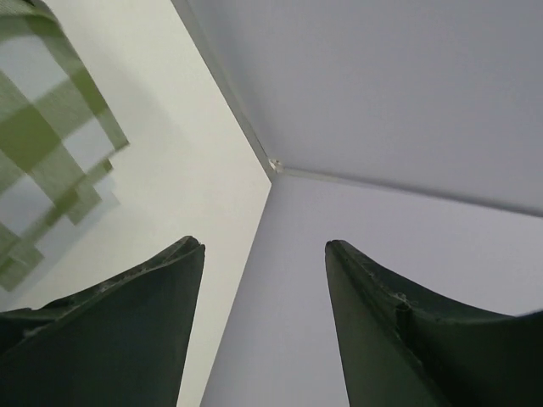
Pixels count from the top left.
Prompt: Please estimate how far the cloth near (61, 133) lies ahead of the gripper tips along its pointing axis. [cm]
Response: 6.0 cm

Prompt: Estimate how far the cloth near (61, 133) sits to the left or right of the gripper tips. [cm]
Response: 11.0 cm to the left

